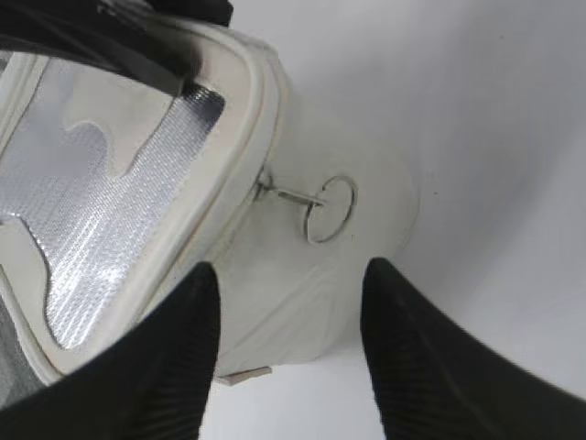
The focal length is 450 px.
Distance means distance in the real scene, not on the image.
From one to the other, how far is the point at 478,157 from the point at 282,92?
12.6cm

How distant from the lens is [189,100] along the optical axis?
14.6cm

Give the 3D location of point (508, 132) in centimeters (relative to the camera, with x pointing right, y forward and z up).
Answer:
(10.1, 21.4, 3.4)

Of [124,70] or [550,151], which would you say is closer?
[124,70]

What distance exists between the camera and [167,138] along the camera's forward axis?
0.15 meters

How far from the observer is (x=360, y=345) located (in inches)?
9.23

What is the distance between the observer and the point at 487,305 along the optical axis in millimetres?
202

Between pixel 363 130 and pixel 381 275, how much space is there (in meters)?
0.17

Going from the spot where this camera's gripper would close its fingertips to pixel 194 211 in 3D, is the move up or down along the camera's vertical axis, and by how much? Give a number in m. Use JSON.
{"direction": "up", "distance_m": 0.023}

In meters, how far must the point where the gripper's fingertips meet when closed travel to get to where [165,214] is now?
0.05

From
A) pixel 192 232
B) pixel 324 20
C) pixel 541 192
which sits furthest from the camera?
pixel 324 20

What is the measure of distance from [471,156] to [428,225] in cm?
4.0

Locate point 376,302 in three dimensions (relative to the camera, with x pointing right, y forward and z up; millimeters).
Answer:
(19, 103, -23)

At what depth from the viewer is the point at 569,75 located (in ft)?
0.67

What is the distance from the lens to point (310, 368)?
0.25m

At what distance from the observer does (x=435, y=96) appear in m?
0.24

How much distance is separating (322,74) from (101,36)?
0.606 feet

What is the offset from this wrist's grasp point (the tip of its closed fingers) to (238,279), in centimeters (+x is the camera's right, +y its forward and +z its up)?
(-1.8, 3.4, -0.1)

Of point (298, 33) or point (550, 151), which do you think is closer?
point (550, 151)

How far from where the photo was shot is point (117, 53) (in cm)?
13.2

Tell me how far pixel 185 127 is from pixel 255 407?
7.42 inches

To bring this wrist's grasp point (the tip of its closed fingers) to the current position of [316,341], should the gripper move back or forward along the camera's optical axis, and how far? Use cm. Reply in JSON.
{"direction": "forward", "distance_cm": 10.0}

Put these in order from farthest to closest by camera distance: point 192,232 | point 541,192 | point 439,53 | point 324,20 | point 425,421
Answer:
1. point 324,20
2. point 439,53
3. point 541,192
4. point 192,232
5. point 425,421

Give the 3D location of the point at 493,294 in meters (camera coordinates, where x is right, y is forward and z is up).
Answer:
(0.089, 0.202, -0.041)

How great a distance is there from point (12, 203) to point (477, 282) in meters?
0.22

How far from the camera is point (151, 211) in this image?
0.14m

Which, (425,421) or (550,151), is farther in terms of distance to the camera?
(550,151)
